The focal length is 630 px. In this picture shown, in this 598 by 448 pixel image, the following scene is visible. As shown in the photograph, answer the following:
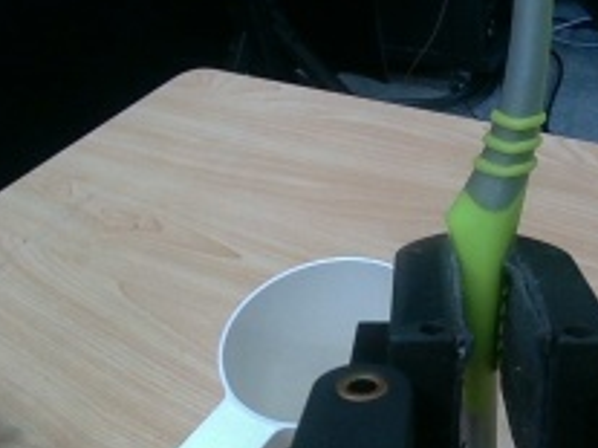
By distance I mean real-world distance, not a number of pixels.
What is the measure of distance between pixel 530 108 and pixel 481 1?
152.3 cm

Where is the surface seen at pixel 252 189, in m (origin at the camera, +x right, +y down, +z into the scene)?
(-0.031, -0.024, 0.464)

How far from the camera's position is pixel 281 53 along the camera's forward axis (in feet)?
5.058

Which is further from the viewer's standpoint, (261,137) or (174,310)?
(261,137)

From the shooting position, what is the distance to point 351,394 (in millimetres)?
69

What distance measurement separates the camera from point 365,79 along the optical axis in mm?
1629

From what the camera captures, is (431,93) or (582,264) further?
(431,93)

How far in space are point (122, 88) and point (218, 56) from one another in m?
0.281

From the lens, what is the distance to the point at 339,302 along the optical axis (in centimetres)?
24.9

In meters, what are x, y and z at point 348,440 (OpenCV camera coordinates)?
(0.005, 0.022, 0.062)

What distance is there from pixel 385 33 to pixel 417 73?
13.8 cm

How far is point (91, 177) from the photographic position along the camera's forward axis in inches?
20.53

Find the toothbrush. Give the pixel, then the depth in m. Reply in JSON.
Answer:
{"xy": [495, 177], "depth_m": 0.090}

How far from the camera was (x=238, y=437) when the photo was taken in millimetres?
190

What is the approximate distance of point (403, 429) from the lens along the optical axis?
63mm

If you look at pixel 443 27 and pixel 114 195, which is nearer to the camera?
pixel 114 195

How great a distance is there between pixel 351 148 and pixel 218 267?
14.1 centimetres

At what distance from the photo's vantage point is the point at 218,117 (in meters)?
0.557
